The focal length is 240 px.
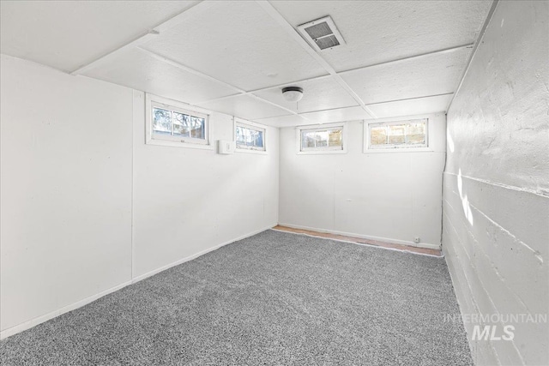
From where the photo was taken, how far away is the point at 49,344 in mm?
1761

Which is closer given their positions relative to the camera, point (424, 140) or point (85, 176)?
point (85, 176)

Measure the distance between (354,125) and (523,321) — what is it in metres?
3.89

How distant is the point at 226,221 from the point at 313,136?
2.42m

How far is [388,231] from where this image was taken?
418 cm

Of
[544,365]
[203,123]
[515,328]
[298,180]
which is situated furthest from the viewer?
[298,180]

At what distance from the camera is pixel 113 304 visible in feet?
7.40

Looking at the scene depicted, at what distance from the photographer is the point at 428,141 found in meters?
3.81

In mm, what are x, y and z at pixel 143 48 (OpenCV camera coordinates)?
(-939, -967, 1744)

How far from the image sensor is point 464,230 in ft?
6.22

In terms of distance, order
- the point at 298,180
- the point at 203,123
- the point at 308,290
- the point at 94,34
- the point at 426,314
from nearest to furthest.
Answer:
the point at 94,34
the point at 426,314
the point at 308,290
the point at 203,123
the point at 298,180

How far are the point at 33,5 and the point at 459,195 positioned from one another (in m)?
3.22

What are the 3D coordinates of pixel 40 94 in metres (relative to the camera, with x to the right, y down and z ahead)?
(-1.92, -0.73, 2.00)

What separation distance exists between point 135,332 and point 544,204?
8.04 feet

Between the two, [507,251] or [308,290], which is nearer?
[507,251]

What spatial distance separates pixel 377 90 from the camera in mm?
2664

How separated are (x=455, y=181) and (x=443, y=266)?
1.29m

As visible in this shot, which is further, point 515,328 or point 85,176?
point 85,176

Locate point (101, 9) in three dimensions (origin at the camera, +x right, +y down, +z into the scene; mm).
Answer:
(-927, -929, 1303)

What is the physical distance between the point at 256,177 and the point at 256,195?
0.35 m

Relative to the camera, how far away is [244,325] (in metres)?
1.96

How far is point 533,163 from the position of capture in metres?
0.83

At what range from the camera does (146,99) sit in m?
2.76
